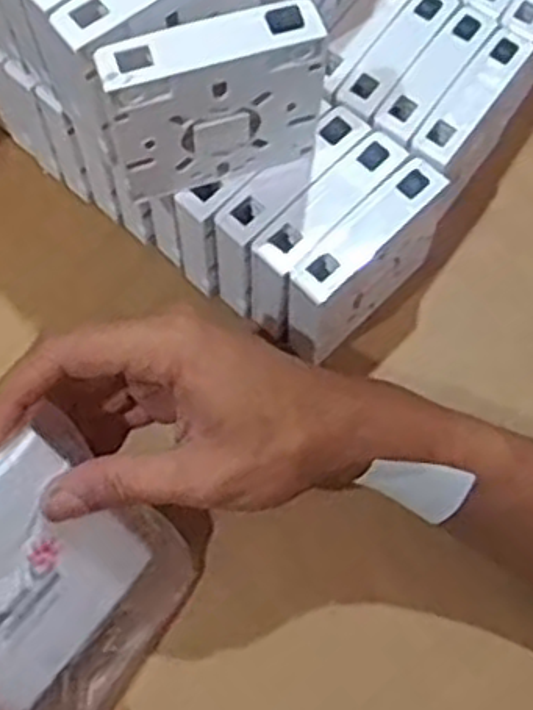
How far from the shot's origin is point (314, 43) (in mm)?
349

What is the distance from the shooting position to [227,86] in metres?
0.36

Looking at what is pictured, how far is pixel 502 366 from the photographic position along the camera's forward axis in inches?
19.36

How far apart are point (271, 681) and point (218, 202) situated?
0.21 m

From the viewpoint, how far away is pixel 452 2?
0.46 m

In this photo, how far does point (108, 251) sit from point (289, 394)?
0.595ft

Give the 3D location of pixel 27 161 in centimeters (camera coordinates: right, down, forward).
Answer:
(-13.0, -10.6, 51.9)

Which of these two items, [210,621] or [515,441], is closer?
[515,441]

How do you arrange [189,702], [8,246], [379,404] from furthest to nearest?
[8,246]
[189,702]
[379,404]

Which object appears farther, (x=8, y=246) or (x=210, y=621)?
(x=8, y=246)

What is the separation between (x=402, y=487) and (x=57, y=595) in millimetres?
143

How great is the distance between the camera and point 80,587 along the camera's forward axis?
392 millimetres

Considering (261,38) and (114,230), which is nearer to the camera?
(261,38)

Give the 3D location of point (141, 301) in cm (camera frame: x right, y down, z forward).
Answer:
(-6.5, -2.8, 49.7)

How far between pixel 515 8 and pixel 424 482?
0.802ft

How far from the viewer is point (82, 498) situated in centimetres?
36.6

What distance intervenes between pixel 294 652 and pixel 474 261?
0.22 metres

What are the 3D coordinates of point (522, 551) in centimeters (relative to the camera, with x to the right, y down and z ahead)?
(10.7, 8.1, 40.4)

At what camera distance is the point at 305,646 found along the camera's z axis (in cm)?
44.1

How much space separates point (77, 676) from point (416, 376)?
211 millimetres

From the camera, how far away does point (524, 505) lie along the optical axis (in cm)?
39.4

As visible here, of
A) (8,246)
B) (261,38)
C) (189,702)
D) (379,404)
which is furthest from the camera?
(8,246)

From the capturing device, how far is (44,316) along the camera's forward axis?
0.49 meters
